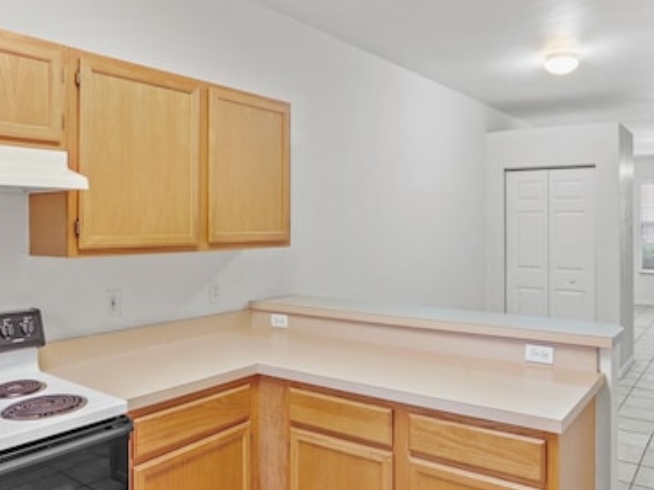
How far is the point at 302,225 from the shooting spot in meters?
3.75

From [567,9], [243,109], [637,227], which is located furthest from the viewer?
[637,227]

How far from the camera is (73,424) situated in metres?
1.74

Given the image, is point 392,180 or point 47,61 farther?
point 392,180

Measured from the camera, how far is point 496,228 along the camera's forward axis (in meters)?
6.01

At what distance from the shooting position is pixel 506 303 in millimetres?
5942

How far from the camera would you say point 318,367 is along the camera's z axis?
2396mm

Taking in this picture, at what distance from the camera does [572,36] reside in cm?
398

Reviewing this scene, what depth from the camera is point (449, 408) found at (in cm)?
194

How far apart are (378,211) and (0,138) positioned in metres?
2.82

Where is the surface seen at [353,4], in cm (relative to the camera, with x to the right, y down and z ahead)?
(15, -133, 350)

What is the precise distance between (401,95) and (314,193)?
1395 millimetres

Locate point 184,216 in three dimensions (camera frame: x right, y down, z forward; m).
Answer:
(-0.58, -0.11, 2.54)

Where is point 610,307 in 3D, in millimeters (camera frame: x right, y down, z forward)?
(2499, 552, 5316)

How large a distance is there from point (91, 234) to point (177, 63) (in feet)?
3.74

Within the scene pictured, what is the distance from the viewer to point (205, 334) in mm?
3056

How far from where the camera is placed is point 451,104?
547 cm

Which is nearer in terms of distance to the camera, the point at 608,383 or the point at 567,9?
the point at 608,383

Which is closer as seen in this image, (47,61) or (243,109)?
(47,61)

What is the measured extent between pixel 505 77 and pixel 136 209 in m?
3.67

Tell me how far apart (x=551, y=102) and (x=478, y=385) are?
4617 mm

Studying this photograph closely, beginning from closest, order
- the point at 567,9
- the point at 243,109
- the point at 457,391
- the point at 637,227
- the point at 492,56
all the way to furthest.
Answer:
1. the point at 457,391
2. the point at 243,109
3. the point at 567,9
4. the point at 492,56
5. the point at 637,227

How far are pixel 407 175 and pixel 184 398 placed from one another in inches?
120
